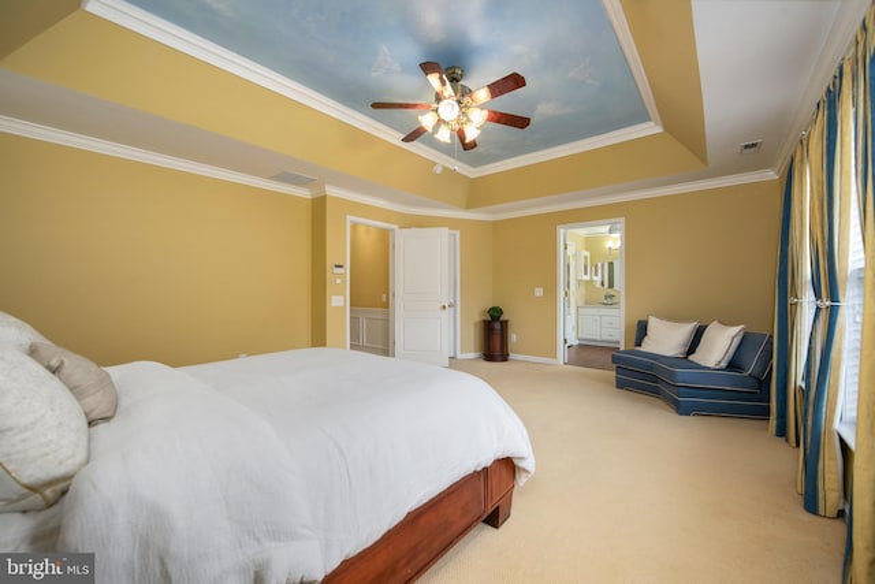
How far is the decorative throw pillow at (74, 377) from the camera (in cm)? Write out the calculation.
Edges: (44, 341), (111, 419)
Real size ≈ 33.8 cm
Size in the image = √((111 − 44)² + (419 − 341)²) = 103 px
Focal length ≈ 350 px
Distance from the camera = focal length × real size / size in the image = 350 × 33.8 / 103 = 114.9 cm
